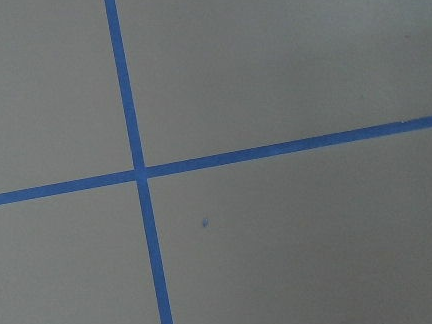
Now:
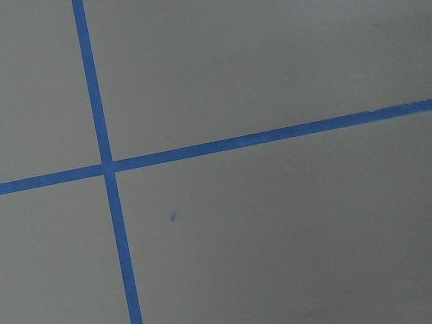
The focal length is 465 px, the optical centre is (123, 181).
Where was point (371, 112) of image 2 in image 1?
[404, 122]
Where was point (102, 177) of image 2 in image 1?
[134, 183]
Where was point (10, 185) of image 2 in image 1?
[44, 189]
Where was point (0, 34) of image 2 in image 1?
[36, 41]
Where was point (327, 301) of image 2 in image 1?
[359, 310]
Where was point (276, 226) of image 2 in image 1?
[308, 234]
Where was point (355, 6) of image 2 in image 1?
[388, 17]
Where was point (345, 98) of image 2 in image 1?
[378, 108]
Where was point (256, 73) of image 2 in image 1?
[289, 82]
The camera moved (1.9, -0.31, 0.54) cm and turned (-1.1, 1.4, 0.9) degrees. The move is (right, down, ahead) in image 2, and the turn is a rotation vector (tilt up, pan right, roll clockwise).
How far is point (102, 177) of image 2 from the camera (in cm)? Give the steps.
Match in image 1: (134, 183)
Lens distortion: small
With the camera's turn undone = (134, 183) rotated by (1.1, -1.4, -0.9) degrees = (123, 174)
Disparity in x = 123 - 102 = 21 px
Pixels from centre = 123 - 123 = 0 px
Depth = (focal length * move right - pixels from centre * move ahead) / disparity = (465 * 1.9 - 0 * 0.54) / 21 = (883.5 - 0) / 21 = 883.5 / 21 = 42.1 cm
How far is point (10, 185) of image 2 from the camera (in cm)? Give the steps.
Match in image 1: (44, 189)
Lens distortion: small
With the camera's turn undone = (44, 189) rotated by (1.1, -1.4, -0.9) degrees = (32, 181)
Disparity in x = 32 - 10 = 22 px
Pixels from centre = 32 - 123 = -91 px
Depth = (focal length * move right - pixels from centre * move ahead) / disparity = (465 * 1.9 - (-91) * 0.54) / 22 = (883.5 - (-49.14)) / 22 = 932.64 / 22 = 42.4 cm
